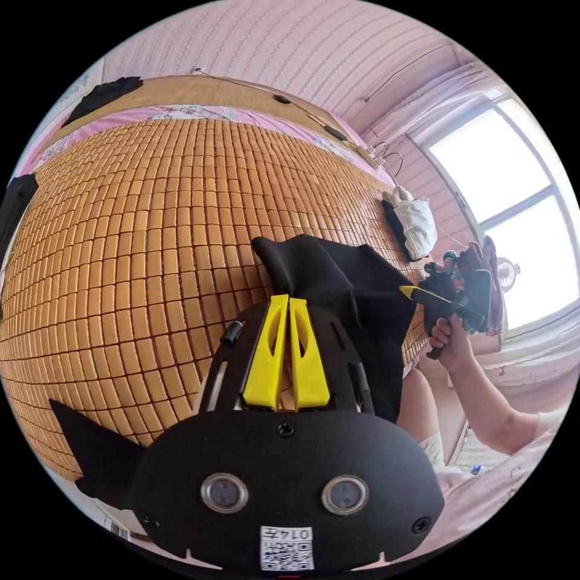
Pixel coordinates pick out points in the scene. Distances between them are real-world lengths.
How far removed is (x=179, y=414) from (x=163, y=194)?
1.149 ft

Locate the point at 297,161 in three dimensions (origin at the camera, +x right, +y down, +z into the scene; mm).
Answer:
(18, -427, 440)

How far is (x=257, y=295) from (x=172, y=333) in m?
0.14

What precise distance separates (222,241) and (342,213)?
14.66 inches

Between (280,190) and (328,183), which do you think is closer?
(280,190)

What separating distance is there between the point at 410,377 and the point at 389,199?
75.3 centimetres

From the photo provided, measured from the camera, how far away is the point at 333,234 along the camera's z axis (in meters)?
0.41

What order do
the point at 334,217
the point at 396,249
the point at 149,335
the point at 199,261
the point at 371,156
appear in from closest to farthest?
the point at 149,335 < the point at 199,261 < the point at 334,217 < the point at 396,249 < the point at 371,156

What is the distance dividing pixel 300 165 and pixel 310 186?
103 mm

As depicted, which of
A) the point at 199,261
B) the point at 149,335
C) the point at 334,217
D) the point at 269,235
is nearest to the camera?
the point at 149,335

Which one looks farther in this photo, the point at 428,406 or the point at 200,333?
the point at 428,406

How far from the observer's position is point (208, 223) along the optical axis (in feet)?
0.83

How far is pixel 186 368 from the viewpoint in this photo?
18.5cm

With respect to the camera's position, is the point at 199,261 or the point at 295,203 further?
the point at 295,203

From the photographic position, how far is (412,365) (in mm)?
482

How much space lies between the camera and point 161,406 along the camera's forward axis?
0.15 meters

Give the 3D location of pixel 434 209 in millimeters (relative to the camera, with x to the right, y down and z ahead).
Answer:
(1254, -759, 1075)

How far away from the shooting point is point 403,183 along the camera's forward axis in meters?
1.21

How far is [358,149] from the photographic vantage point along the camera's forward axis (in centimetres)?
84.6

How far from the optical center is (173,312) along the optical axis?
0.646 feet

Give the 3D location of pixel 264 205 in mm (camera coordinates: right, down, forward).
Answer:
(-57, -187, 322)

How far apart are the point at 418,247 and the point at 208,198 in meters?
0.79

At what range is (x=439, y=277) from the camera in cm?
58.0
